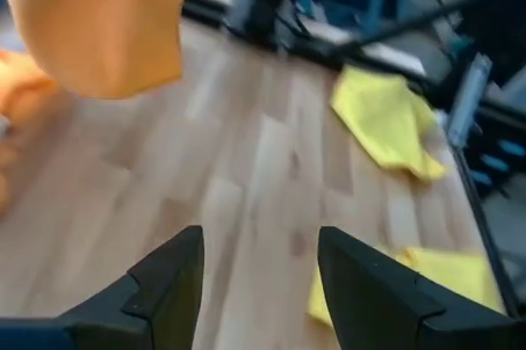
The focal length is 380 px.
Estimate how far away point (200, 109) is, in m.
0.517
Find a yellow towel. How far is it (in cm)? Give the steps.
Pixel: (387, 115)
Edge pixels: (345, 67), (439, 178)
Size in pixels = √((439 - 345)² + (178 - 67)²) = 145 px
Real size ≈ 24.0 cm
Distance = focal length × real size / size in pixels = 380 × 24.0 / 145 = 62.9 cm
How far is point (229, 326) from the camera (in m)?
0.330
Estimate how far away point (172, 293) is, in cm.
6.8
